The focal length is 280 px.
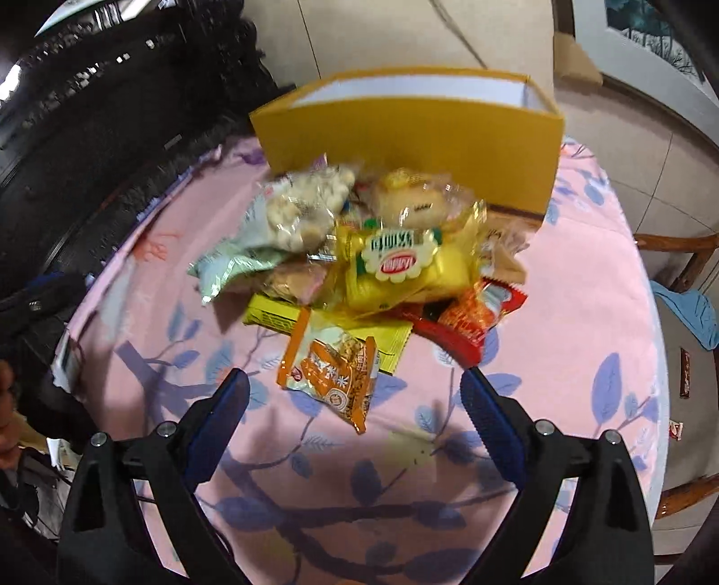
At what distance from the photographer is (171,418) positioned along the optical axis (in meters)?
0.186

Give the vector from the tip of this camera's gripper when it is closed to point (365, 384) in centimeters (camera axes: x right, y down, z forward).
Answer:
(0.4, 1.7, 3.1)

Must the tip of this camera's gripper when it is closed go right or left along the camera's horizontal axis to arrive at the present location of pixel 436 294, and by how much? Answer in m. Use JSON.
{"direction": "right", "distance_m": 0.045}

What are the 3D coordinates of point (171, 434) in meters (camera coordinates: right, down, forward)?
(-0.057, 0.043, 0.063)

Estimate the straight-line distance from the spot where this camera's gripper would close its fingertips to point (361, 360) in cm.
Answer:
2.9

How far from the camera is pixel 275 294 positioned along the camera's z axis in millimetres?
209

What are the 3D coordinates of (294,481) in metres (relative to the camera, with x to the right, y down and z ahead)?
(-0.041, 0.121, 0.147)

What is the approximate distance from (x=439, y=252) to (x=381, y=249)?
0.104 ft

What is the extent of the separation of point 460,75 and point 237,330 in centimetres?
44.4

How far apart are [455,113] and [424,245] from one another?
0.435 feet

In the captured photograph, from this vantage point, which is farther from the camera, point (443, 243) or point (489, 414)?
point (443, 243)

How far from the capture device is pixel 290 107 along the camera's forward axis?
231 millimetres

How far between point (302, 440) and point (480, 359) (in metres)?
0.125

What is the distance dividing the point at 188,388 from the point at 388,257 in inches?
7.94

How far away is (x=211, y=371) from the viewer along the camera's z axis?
208 mm

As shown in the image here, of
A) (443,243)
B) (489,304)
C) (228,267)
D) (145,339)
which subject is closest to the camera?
(443,243)

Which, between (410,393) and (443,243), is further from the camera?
(410,393)

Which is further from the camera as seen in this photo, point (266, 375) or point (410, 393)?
point (266, 375)

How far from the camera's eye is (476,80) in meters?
0.287

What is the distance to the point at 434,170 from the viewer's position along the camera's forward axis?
0.765ft

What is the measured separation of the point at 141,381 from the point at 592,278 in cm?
45.2

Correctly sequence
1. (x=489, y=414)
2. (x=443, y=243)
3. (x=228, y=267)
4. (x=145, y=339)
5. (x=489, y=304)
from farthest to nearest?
(x=145, y=339), (x=228, y=267), (x=489, y=304), (x=443, y=243), (x=489, y=414)

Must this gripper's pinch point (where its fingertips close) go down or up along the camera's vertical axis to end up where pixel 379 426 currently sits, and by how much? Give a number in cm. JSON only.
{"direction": "down", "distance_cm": 4.7}

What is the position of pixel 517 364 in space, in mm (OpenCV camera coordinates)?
(111, 48, 164)

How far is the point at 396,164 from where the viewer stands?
245 mm

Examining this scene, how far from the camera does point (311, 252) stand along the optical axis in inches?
7.83

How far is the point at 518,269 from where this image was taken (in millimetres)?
167
